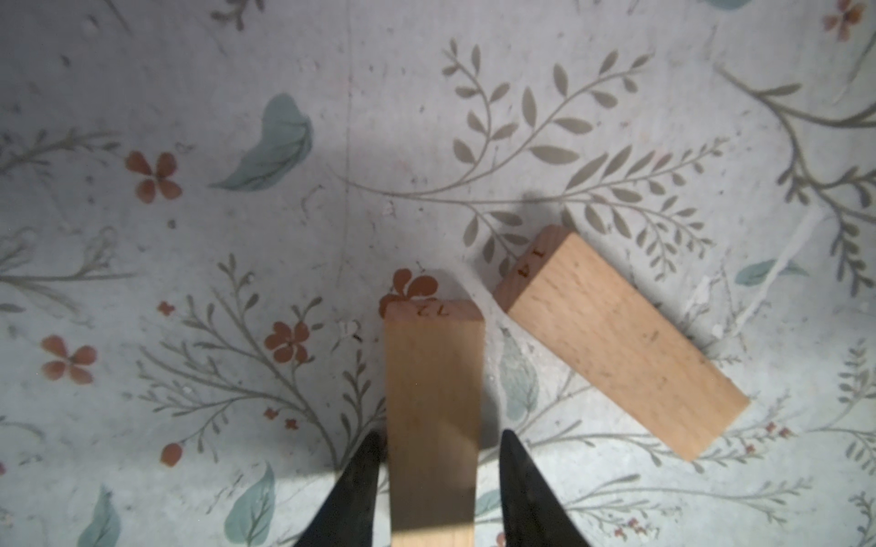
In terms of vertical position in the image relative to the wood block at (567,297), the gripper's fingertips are further down.
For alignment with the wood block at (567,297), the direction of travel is right.
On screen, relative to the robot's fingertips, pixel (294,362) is higher.
